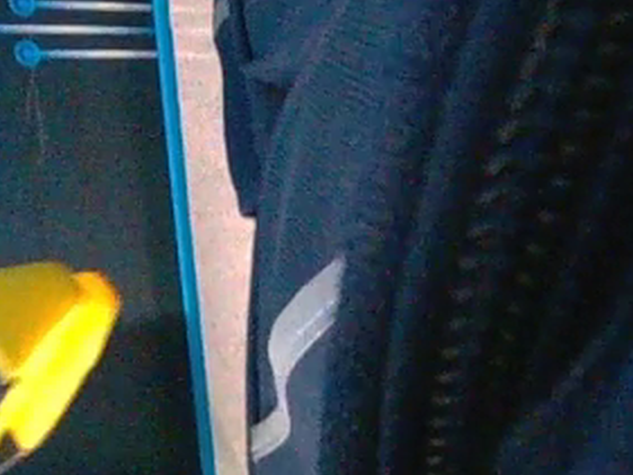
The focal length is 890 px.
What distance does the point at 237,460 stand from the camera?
2.172 feet

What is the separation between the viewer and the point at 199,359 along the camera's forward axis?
71.3 cm

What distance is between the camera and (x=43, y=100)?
67.3 cm

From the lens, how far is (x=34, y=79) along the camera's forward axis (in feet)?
2.200

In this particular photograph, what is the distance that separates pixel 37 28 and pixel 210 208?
184mm

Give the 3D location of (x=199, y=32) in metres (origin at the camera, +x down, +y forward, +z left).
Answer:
(-0.148, 0.649, 0.083)

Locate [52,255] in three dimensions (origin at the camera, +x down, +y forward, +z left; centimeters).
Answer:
(1.3, 67.4, 19.3)

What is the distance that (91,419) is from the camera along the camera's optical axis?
0.684 metres

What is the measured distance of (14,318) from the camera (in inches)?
10.08

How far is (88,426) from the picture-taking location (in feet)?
2.242

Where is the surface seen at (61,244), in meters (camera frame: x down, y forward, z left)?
(0.005, 0.677, 0.187)

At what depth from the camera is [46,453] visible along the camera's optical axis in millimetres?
670

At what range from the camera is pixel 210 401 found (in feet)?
2.319

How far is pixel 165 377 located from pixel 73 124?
206 mm
